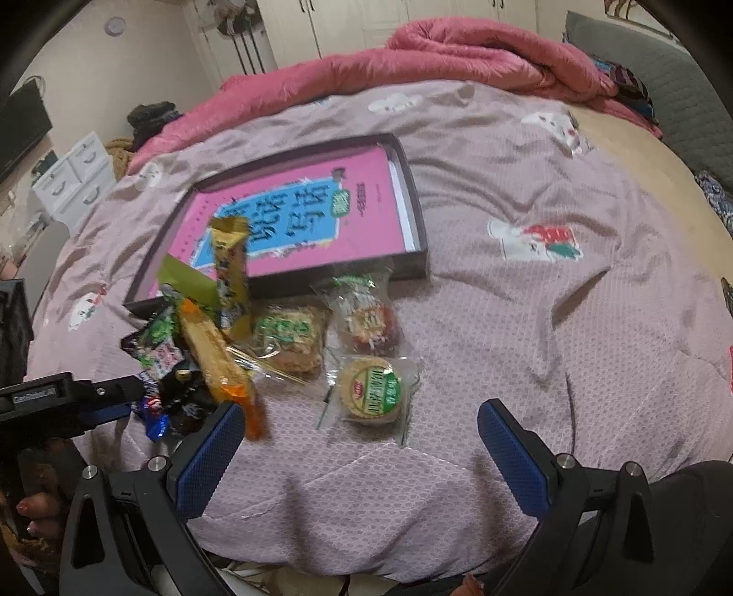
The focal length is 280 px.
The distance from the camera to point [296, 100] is 55.1 cm.
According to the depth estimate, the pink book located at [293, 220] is 26.8 cm from the camera.
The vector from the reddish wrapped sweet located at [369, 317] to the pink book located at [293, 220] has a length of 16.1 cm.
